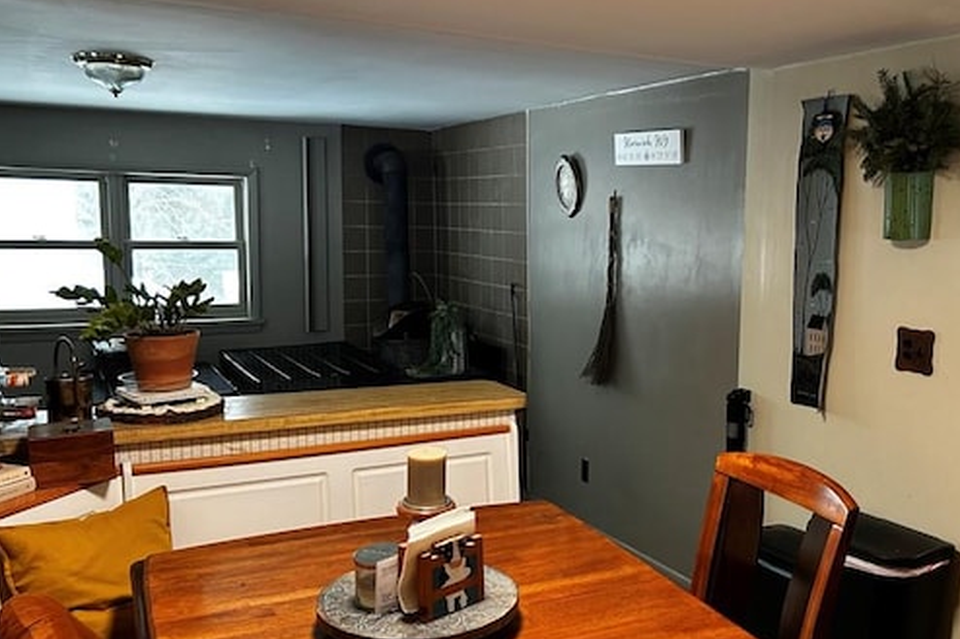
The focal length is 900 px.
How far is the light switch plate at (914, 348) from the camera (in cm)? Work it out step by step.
Edges: (914, 328), (914, 374)
Actual size ≈ 14.3 cm
Size in the image = 374 - 328 = 46 px
Depth = focal length × actual size / size in the image = 900 × 14.3 / 46 = 279.8 cm
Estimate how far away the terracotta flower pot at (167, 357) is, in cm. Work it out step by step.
Edges: (125, 344), (199, 344)
Actual size ≈ 20.6 cm
Size in the image = 199 - 125 = 74 px
Depth = focal length × actual size / size in the image = 900 × 20.6 / 74 = 250.5 cm
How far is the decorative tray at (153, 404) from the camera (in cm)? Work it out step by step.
Edges: (98, 406), (224, 406)
Actual size ≈ 34.5 cm
Size in the image = 224 - 98 = 126 px
Depth = focal length × actual size / size in the image = 900 × 34.5 / 126 = 246.4 cm
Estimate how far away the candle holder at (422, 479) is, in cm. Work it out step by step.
Edges: (424, 445), (424, 519)
Actual size ≈ 14.1 cm
Size in the image = 519 - 445 = 74 px
Depth = focal length × actual size / size in the image = 900 × 14.1 / 74 = 171.5 cm
